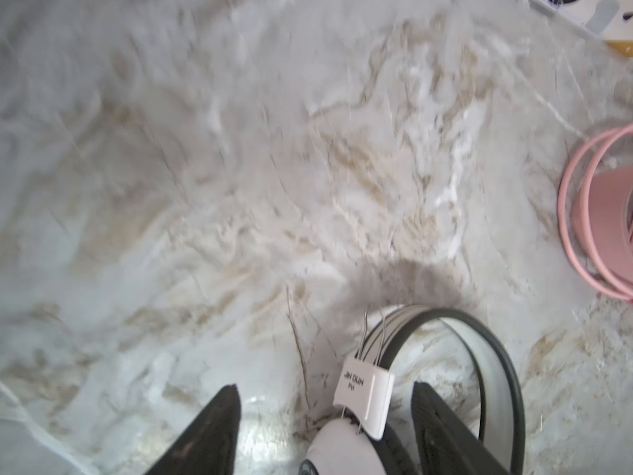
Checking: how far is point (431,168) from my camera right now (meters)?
~0.234 m
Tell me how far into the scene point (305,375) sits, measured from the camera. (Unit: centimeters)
~19.9 cm
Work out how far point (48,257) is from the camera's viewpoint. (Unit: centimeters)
~16.3 cm
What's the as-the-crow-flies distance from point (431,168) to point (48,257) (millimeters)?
~277 mm
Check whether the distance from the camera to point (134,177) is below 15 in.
Yep
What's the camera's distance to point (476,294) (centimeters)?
~24.4 cm
